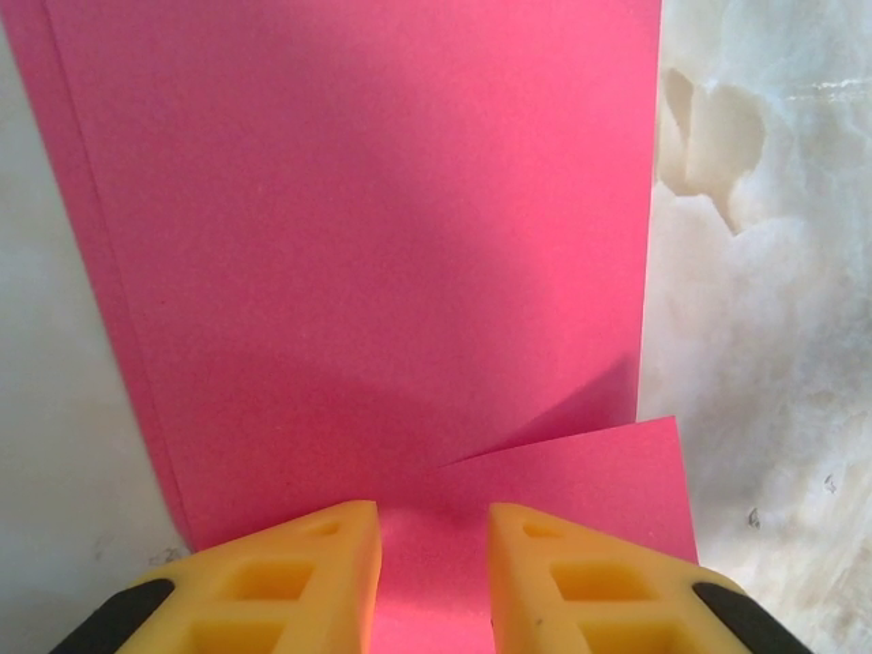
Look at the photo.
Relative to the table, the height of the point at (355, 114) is 0 centimeters.
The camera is 7 centimeters above the table.
